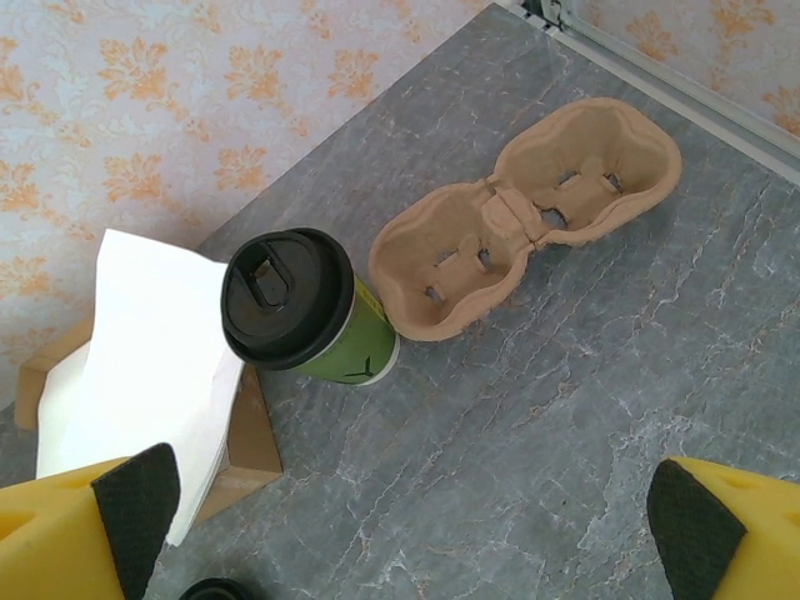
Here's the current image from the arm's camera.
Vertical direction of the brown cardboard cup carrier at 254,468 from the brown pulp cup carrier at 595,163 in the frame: down
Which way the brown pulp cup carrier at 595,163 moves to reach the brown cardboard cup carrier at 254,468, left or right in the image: left.
